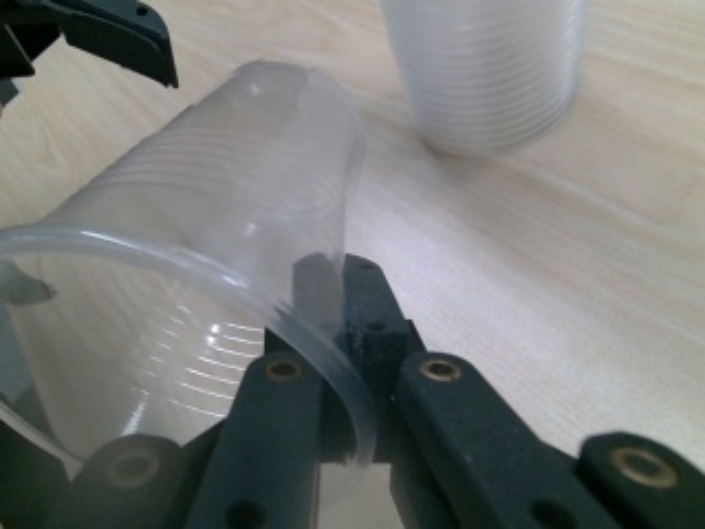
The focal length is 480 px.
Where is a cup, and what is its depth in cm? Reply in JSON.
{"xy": [487, 51], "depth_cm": 16.2}
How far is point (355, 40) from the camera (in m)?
0.272
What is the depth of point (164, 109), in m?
0.317
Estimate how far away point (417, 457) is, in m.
0.075
